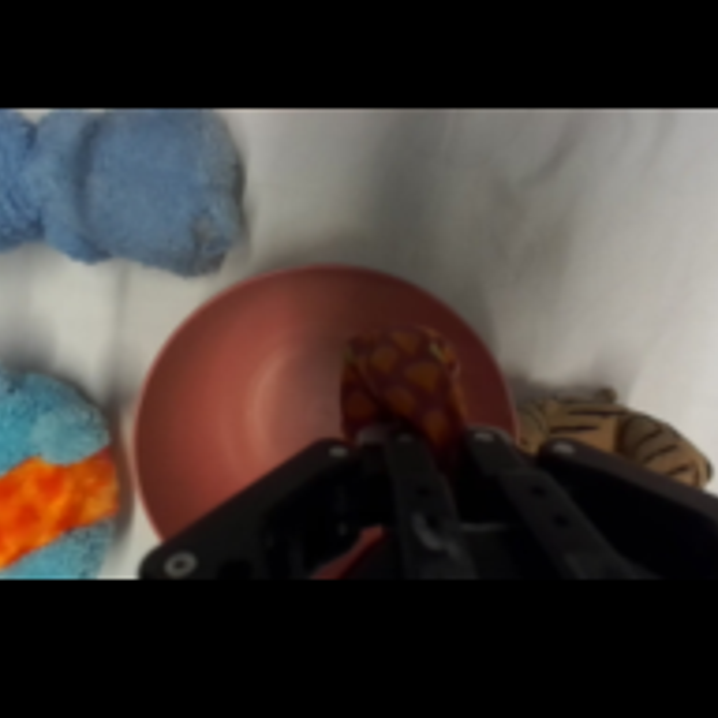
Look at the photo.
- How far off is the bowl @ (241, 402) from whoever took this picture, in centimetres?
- 25.5 centimetres
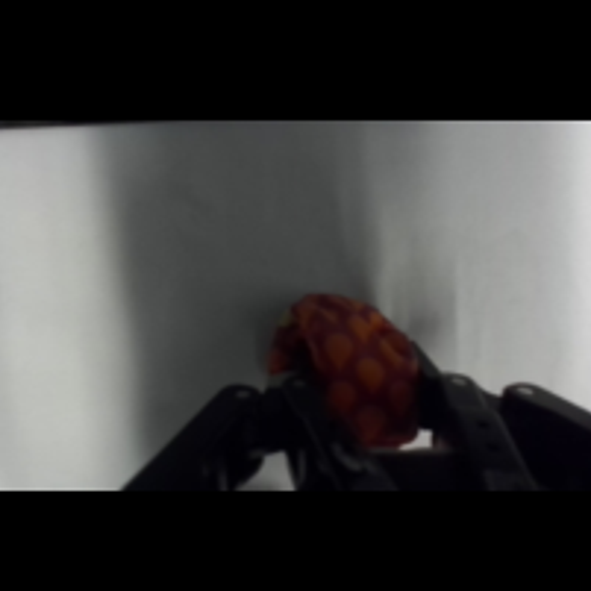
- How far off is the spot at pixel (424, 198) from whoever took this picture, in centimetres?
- 17.7 centimetres
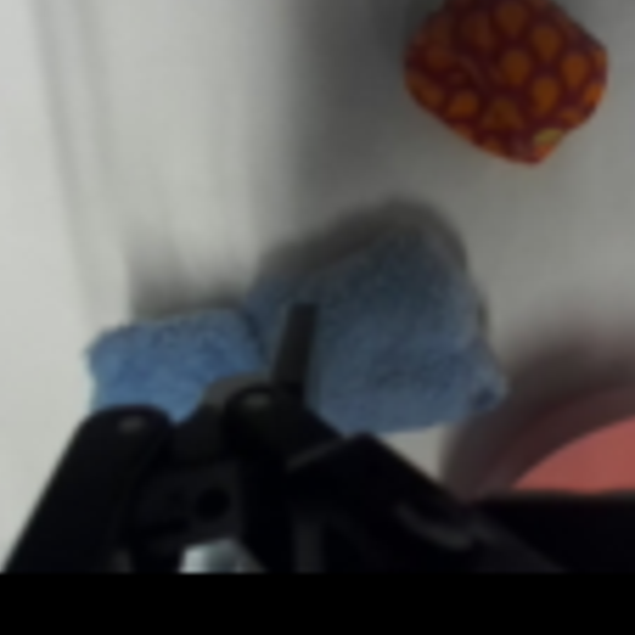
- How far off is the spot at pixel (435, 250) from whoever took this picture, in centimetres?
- 26.4 centimetres
